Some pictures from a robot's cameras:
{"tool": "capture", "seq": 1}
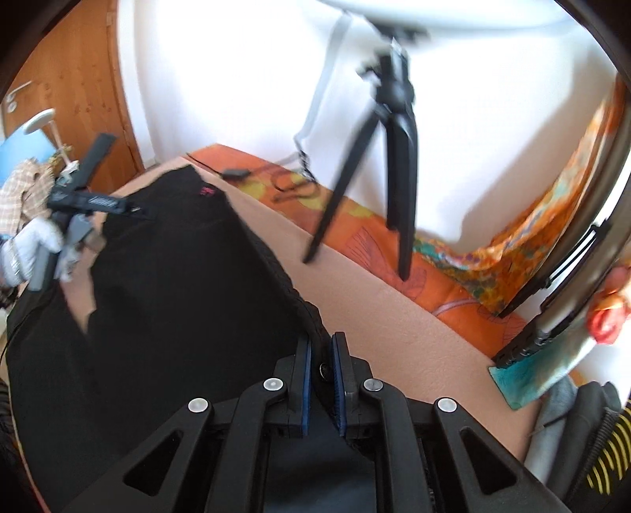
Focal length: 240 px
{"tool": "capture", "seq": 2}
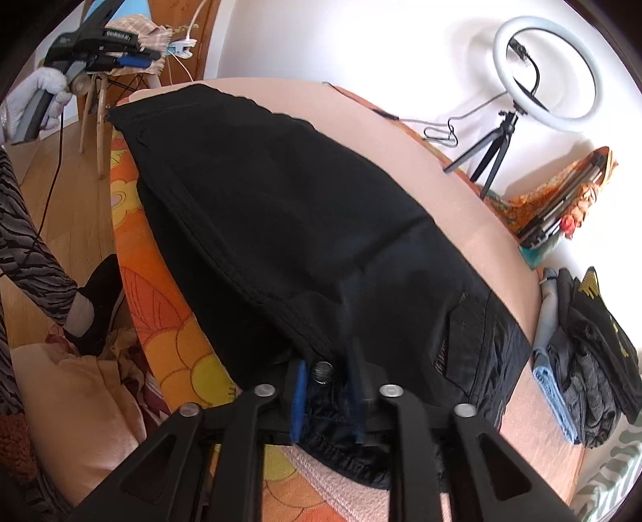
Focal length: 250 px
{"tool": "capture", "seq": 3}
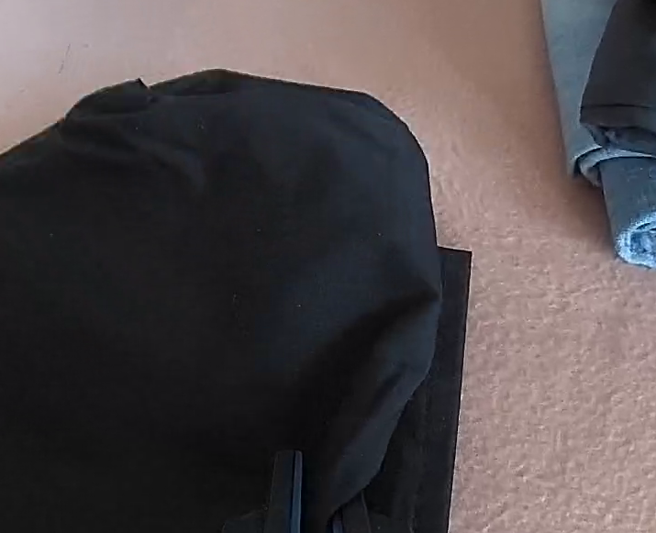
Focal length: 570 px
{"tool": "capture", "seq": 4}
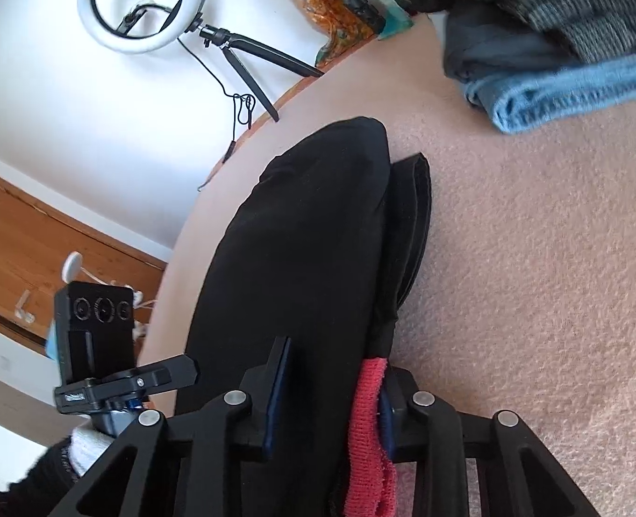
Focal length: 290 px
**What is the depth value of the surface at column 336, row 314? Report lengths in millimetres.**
110

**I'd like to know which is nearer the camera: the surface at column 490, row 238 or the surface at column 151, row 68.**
surface at column 490, row 238

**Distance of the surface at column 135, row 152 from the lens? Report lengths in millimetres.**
792

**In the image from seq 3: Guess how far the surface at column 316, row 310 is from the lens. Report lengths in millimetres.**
130

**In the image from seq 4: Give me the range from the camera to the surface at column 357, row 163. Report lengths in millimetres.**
138

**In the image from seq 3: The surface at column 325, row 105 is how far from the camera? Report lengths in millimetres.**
150

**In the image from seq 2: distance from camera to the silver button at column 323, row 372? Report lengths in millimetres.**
102

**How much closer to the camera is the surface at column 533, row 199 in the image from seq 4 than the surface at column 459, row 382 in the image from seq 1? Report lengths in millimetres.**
75

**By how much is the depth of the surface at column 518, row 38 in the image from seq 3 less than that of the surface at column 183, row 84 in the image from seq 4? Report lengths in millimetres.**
309

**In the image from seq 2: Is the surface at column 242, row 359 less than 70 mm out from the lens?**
no

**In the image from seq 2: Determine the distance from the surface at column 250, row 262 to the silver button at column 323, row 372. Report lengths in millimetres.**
89

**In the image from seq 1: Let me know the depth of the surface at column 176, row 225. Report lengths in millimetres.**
246

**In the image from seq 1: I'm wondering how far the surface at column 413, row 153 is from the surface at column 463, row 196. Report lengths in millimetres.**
92

